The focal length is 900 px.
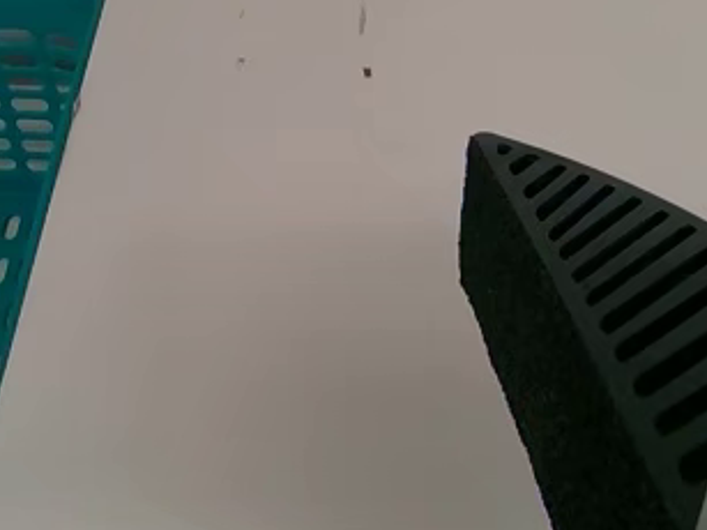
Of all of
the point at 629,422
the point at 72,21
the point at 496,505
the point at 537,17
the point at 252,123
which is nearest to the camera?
the point at 629,422

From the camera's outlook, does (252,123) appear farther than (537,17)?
No

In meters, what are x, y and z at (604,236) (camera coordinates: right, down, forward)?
(0.029, -0.004, 0.106)

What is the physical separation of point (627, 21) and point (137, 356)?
0.28 m

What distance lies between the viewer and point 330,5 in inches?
17.05

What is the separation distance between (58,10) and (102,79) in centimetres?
14.9

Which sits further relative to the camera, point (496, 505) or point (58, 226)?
point (58, 226)

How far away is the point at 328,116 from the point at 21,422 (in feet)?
0.59

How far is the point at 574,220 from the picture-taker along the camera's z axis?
0.362 ft

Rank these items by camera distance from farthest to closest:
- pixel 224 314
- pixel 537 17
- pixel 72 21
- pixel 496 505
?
pixel 72 21 > pixel 537 17 > pixel 224 314 > pixel 496 505

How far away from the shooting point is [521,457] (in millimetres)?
315

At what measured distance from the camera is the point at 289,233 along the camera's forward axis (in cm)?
35.8

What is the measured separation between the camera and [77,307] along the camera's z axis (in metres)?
0.33

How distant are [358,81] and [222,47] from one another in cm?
6.7

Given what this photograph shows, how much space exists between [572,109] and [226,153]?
155mm

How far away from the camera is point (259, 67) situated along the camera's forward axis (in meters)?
0.41

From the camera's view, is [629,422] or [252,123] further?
[252,123]

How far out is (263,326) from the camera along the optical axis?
33.5 cm

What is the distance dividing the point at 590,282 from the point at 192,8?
0.36m

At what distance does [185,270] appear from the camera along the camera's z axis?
345mm

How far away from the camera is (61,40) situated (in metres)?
0.53

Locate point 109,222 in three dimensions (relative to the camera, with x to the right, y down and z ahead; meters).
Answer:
(-0.098, -0.017, 0.354)

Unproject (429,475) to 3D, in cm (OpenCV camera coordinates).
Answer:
(2.4, 6.8, 31.0)
